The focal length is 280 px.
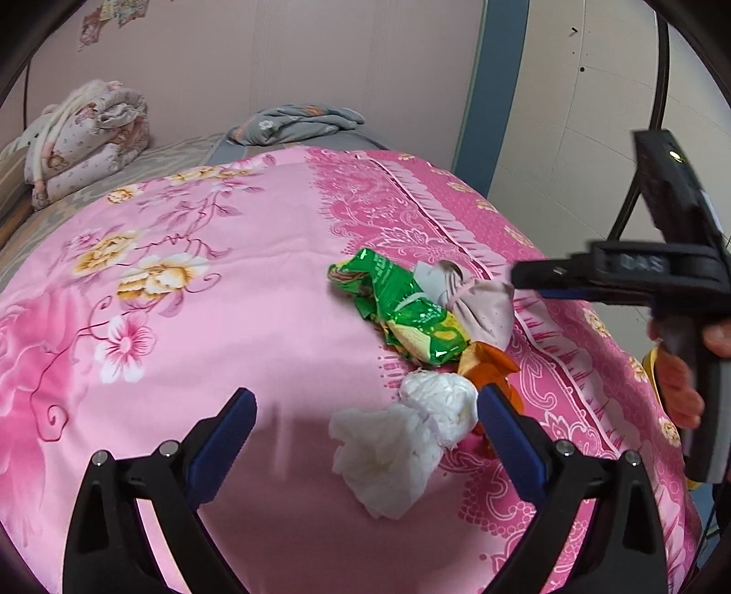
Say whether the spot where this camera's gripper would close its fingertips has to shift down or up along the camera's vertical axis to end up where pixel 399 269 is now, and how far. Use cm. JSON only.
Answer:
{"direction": "up", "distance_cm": 6.2}

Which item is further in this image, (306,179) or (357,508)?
(306,179)

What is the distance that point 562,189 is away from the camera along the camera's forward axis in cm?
83.9

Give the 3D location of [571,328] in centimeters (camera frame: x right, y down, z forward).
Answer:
(20.3, 1.7, 22.3)

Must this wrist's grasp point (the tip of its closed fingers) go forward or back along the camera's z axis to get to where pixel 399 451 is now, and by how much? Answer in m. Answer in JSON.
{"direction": "back", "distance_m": 0.018}

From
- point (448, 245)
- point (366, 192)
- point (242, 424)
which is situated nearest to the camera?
point (242, 424)

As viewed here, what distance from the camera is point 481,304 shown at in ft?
0.593

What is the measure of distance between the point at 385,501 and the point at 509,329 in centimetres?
13.7

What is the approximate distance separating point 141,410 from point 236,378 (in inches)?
2.86

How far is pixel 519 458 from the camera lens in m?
0.070

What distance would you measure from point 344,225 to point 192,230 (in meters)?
0.180

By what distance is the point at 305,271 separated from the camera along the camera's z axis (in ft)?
0.762

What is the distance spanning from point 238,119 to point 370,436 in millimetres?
1591

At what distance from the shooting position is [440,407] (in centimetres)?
12.6

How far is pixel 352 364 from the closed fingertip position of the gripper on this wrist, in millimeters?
45

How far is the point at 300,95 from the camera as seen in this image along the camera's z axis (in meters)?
1.098

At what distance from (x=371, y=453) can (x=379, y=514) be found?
0.110 ft

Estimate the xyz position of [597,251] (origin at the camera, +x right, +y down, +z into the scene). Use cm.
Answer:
(10.6, -2.7, 9.4)

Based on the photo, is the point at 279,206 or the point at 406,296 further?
the point at 279,206

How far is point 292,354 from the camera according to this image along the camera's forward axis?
0.174 m

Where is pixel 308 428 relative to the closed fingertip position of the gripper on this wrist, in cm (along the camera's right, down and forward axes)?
(-3.1, 2.9, 1.0)

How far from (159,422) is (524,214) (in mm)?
1381

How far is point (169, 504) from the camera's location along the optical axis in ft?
0.133

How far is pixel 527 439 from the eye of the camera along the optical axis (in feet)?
0.230

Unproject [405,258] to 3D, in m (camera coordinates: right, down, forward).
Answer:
(0.037, -0.049, 0.259)

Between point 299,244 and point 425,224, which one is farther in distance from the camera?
point 425,224

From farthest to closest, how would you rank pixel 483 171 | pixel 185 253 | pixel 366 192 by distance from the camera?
pixel 483 171, pixel 366 192, pixel 185 253
